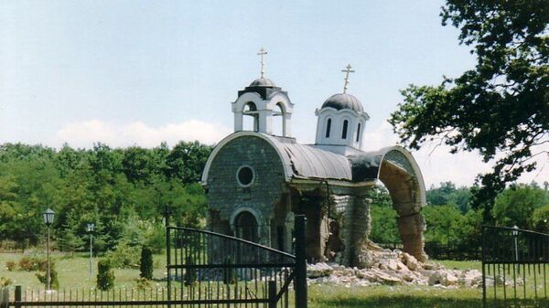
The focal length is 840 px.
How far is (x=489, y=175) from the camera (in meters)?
19.9

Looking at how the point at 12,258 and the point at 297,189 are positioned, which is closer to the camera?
the point at 297,189

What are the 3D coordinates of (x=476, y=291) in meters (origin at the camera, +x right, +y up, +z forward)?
(6.01, -4.09, 25.00)

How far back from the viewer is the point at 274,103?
33.5 meters

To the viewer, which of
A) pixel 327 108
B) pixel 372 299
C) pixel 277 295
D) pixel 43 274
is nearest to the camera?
pixel 277 295

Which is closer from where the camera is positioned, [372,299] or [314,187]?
[372,299]

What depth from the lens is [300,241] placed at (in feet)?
38.1

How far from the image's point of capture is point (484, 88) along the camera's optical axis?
66.3 feet

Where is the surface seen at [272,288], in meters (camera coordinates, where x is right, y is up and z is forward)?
(-0.03, -1.88, 11.72)

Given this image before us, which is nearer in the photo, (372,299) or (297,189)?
(372,299)

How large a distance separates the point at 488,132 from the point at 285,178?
41.8ft

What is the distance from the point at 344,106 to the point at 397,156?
3211 mm

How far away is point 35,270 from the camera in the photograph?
35.8 m

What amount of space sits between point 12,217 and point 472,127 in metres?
39.3

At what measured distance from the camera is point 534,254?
1667cm

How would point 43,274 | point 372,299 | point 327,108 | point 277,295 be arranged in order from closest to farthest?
point 277,295 → point 372,299 → point 43,274 → point 327,108

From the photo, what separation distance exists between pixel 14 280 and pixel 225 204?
8.31m

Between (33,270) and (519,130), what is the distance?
23821 millimetres

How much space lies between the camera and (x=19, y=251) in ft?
170

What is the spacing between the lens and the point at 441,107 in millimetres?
21078

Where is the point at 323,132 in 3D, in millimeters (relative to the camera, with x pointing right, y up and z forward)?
(2137, 959, 36625)

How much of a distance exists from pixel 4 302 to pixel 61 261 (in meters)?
31.5

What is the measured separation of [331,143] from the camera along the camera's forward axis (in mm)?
36188
